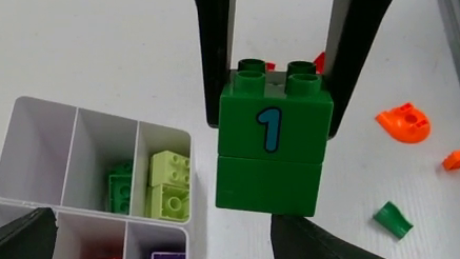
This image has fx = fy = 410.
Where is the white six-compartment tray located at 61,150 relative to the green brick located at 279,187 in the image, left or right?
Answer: Left.
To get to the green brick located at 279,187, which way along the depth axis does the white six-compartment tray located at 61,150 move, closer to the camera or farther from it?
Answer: Closer.
